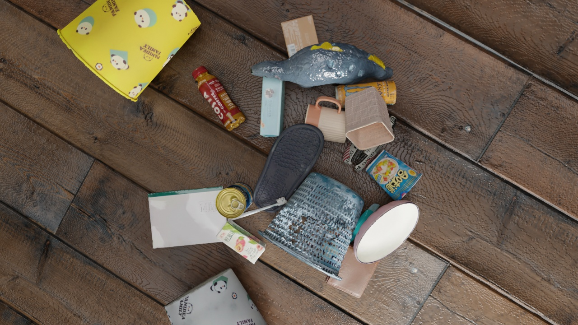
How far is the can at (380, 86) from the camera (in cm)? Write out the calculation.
Endpoints: (335, 94), (396, 92)
Physical size ≈ 15.0 cm
Size in pixels = √((396 - 335)² + (94 - 92)²) = 61 px
Focal length ≈ 410 px
Distance from the camera = focal length × physical size / size in pixels = 410 × 15.0 / 61 = 100.8 cm
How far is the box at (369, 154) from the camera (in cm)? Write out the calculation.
Endpoints: (392, 115), (347, 164)
Physical size ≈ 16.5 cm
Size in pixels = √((392 - 347)² + (164 - 115)²) = 67 px
Distance from the camera = focal length × physical size / size in pixels = 410 × 16.5 / 67 = 101.0 cm
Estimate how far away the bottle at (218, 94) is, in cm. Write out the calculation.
Endpoints: (196, 68), (238, 126)
Physical size ≈ 18.4 cm
Size in pixels = √((238 - 196)² + (126 - 68)²) = 72 px
Distance from the camera = focal length × physical size / size in pixels = 410 × 18.4 / 72 = 104.8 cm
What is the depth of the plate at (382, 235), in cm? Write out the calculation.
Endpoints: (356, 259), (413, 202)
Physical size ≈ 19.3 cm
Size in pixels = √((413 - 356)² + (259 - 202)²) = 81 px
Distance from the camera = focal length × physical size / size in pixels = 410 × 19.3 / 81 = 97.7 cm
